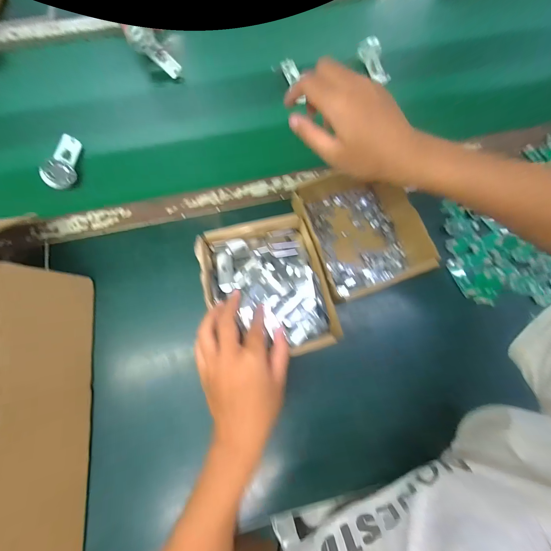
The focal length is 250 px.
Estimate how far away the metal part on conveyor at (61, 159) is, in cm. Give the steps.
Edge pixels: (79, 141), (48, 186)
Actual size ~ 8.7 cm
Size in pixels = sqrt((79 - 48)**2 + (186 - 141)**2) = 55 px
Distance from the camera = focal length * actual size / size in pixels = 250 * 8.7 / 55 = 39.5 cm
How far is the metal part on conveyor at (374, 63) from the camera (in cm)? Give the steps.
Edge pixels: (368, 36), (382, 85)
Actual size ~ 9.4 cm
Size in pixels = sqrt((382 - 368)**2 + (85 - 36)**2) = 51 px
Distance from the camera = focal length * actual size / size in pixels = 250 * 9.4 / 51 = 46.1 cm
